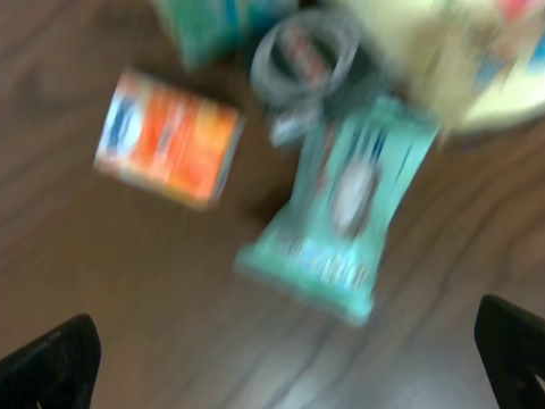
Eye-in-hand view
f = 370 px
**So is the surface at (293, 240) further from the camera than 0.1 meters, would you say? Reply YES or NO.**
YES

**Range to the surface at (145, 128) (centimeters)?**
20.2 centimeters

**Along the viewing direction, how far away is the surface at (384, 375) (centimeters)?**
23.1 centimeters

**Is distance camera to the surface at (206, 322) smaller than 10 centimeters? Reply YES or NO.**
NO

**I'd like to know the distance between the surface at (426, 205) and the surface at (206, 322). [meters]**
0.157 meters

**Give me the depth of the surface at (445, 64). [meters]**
0.183 meters

